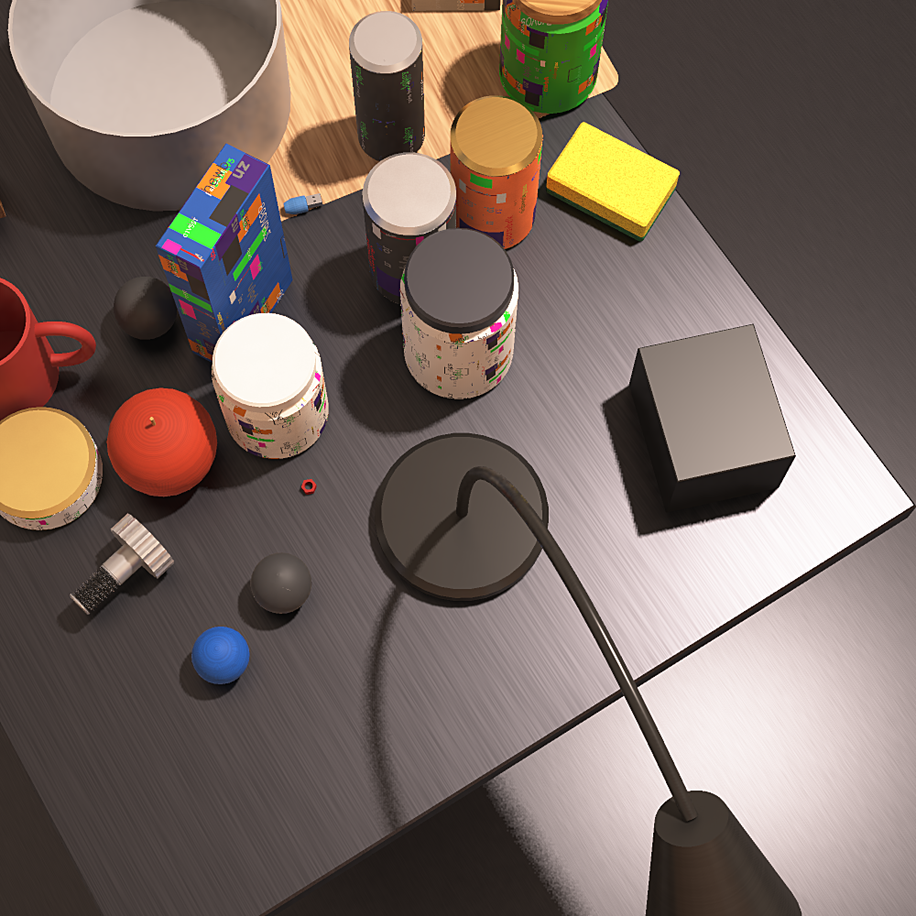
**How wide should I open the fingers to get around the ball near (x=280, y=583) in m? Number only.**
0.042

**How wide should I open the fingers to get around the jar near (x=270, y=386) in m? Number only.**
0.075

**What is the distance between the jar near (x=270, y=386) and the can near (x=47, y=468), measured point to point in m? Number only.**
0.181

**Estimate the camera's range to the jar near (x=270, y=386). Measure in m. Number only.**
1.162

